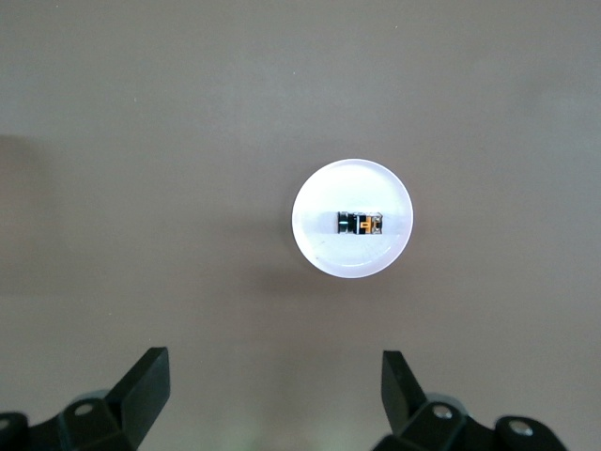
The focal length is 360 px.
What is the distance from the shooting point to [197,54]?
1.735 ft

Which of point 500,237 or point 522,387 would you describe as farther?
point 522,387

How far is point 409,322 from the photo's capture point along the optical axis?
0.606 metres

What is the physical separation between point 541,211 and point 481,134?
15.9 centimetres

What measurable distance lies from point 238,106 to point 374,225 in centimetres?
26.9

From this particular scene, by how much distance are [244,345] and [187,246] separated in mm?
193

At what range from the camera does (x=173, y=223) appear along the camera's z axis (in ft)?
1.891

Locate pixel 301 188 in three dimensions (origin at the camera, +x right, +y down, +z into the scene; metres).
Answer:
(-0.001, -0.058, 0.545)

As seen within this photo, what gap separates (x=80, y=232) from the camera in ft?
1.902

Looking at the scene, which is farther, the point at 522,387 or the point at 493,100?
the point at 522,387

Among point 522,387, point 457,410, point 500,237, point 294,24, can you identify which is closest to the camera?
point 457,410

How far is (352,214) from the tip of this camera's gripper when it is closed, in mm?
406

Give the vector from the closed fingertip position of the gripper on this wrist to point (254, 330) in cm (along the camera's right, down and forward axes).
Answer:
(-7.0, 11.4, 44.6)

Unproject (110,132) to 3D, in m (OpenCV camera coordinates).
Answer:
(-0.294, -0.145, 0.550)

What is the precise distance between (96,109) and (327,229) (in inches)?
15.60

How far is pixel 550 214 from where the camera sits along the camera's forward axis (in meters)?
0.571

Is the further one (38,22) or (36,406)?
(36,406)

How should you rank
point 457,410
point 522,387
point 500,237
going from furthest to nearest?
point 522,387 → point 500,237 → point 457,410

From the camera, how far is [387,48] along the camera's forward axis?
0.526 metres

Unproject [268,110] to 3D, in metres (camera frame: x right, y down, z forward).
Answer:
(-0.052, -0.175, 0.544)

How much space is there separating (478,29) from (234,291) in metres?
0.542

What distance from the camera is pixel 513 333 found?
609mm

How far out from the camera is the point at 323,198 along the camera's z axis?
1.862 ft

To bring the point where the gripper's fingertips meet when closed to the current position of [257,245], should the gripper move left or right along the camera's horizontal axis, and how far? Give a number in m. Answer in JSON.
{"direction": "left", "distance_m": 0.061}

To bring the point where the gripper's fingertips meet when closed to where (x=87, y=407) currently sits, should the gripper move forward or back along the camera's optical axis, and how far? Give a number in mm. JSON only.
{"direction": "back", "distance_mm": 60}

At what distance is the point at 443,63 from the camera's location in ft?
1.737

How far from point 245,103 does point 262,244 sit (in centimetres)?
21.7
